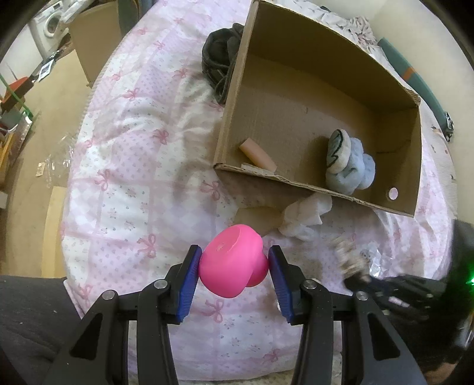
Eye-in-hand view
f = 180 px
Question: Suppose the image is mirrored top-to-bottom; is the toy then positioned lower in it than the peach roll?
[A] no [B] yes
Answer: A

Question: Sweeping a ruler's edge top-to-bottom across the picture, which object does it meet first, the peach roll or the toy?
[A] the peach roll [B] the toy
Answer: A

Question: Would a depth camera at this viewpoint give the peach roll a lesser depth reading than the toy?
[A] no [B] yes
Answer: A

